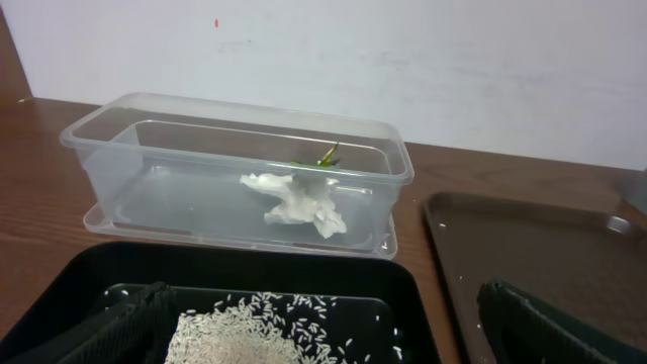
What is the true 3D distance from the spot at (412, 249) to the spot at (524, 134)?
Straight line: 16 in.
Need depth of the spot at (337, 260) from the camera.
Roughly 11 in.
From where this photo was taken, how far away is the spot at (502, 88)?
22 in from the camera.
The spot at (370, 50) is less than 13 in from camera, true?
no
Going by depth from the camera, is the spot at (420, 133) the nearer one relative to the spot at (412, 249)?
no
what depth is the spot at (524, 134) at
Maybe 24 in.
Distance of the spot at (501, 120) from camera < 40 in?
yes
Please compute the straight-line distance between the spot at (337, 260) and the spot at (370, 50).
About 15 in apart.
